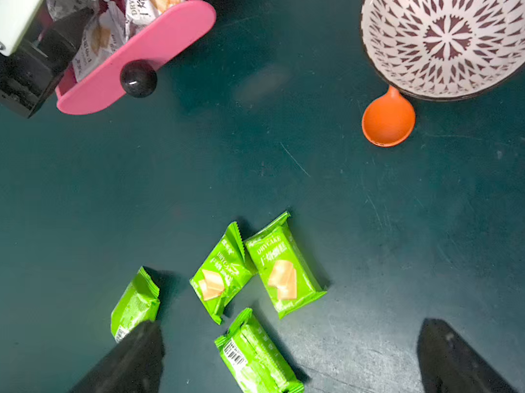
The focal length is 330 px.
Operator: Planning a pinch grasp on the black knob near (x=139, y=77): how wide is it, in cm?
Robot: Roughly 3.0 cm
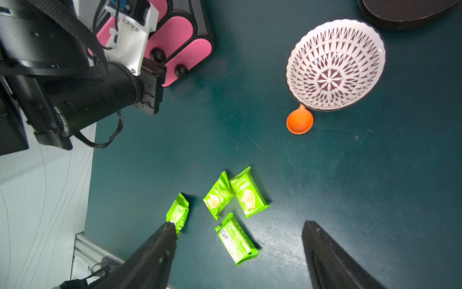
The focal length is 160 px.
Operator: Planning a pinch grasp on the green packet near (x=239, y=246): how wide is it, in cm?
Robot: Roughly 4.5 cm
